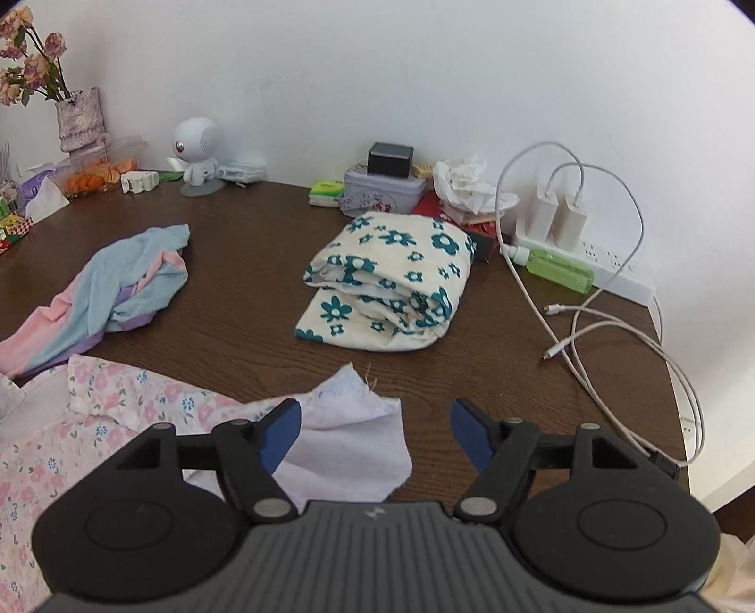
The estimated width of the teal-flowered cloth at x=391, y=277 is 144 millimetres.
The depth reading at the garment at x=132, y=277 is 302 millimetres.
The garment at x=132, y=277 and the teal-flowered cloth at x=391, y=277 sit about 269 millimetres from each other.
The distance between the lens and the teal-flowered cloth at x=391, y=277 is 284 millimetres.
